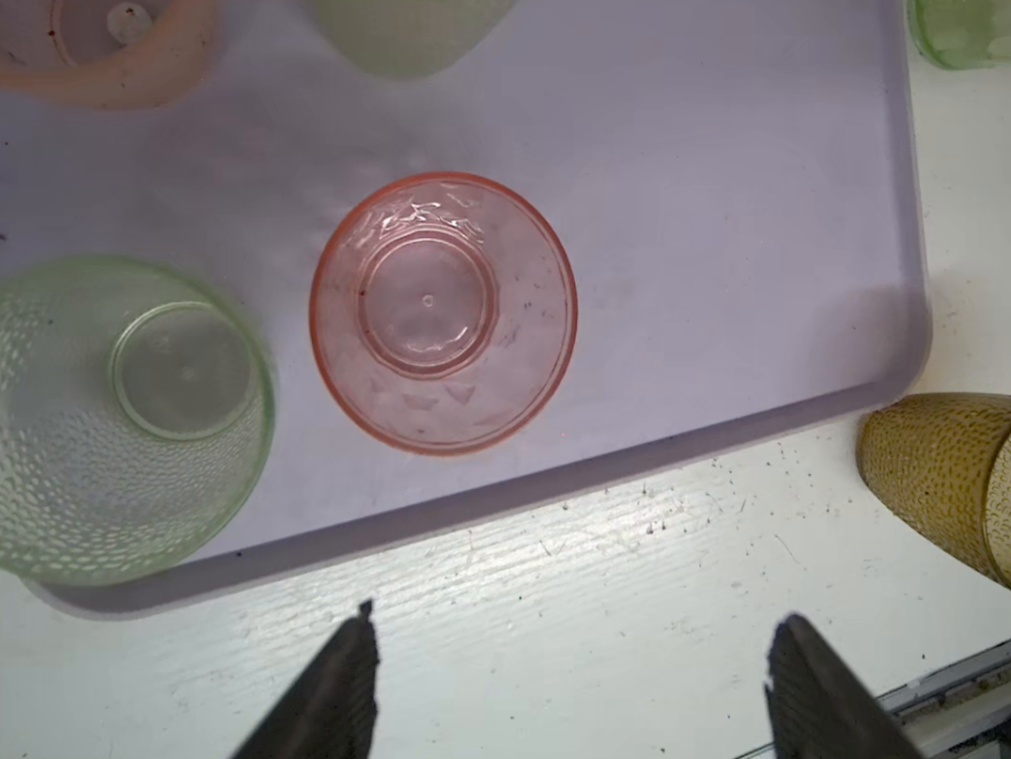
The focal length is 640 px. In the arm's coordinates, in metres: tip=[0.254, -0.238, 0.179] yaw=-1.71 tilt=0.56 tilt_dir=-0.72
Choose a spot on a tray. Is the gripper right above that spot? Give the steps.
Tray: at (683, 93)
Going straight down, the gripper lands at: (428, 421)
Gap right in the image ≈ 0.110 m
Gap up in the image ≈ 0.128 m
Image right, in the arm's axes = (cos(yaw), sin(yaw)) = (cos(-1.71), sin(-1.71)) = (-0.139, -0.990)
Image up, in the arm's axes = (-sin(yaw), cos(yaw)) = (0.990, -0.139)
Move = gap right × image right + gap up × image up = 0.110 × (-0.139, -0.990) + 0.128 × (0.990, -0.139) = (0.111, -0.127) m
Target = tip + move = (0.254, -0.238) + (0.111, -0.127) = (0.365, -0.365) m
Length of the move = √(0.111² + (-0.127)²) = 0.169 m
Lined up (within 0.02 m)? 0.169 ≥ 0.02, so no
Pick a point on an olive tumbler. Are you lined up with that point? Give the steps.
Olive tumbler: at (990, 469)
Going straight down, the gripper lands at: (428, 421)
Gap right in the image ≈ 0.199 m
Gap up in the image ≈ -0.017 m
Image right, in the arm's axes = (cos(yaw), sin(yaw)) = (cos(-1.71), sin(-1.71)) = (-0.139, -0.990)
Image up, in the arm's axes = (-sin(yaw), cos(yaw)) = (0.990, -0.139)
Move = gap right × image right + gap up × image up = 0.199 × (-0.139, -0.990) + (-0.017) × (0.990, -0.139) = (-0.044, -0.195) m
Target = tip + move = (0.254, -0.238) + (-0.044, -0.195) = (0.210, -0.433) m
Length of the move = √((-0.044)² + (-0.195)²) = 0.200 m
Lined up (within 0.02 m)? 0.200 ≥ 0.02, so no
